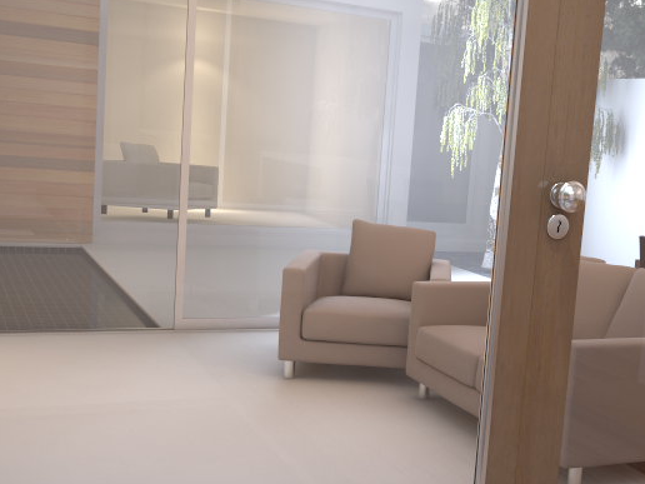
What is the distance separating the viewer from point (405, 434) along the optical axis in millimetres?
2432

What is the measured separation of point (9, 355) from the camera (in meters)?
2.18

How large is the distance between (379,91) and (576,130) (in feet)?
1.61

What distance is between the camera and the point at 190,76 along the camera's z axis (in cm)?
220

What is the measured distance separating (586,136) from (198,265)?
92cm

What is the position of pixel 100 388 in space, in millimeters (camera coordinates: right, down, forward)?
(-402, 287, 2229)

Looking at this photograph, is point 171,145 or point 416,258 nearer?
point 171,145

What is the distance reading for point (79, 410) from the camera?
7.29 ft

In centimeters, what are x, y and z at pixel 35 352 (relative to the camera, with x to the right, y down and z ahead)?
(-50, 21, 219)

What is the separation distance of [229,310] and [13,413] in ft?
1.38

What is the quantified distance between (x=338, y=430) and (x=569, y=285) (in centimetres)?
64

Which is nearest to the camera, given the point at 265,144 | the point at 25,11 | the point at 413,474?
the point at 25,11

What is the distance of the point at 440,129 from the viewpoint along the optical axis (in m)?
2.37

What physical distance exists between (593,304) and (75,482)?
1191 millimetres

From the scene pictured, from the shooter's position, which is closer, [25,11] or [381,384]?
[25,11]

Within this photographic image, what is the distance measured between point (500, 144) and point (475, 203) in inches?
5.7

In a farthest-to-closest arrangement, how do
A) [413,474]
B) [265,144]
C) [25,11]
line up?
[413,474], [265,144], [25,11]

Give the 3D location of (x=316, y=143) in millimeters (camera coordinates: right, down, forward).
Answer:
(-6, -203, 2292)

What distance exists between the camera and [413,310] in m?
2.40

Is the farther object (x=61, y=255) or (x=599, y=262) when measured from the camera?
(x=599, y=262)

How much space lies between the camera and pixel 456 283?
2422mm

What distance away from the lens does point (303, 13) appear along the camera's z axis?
225cm

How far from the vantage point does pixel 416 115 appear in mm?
2346
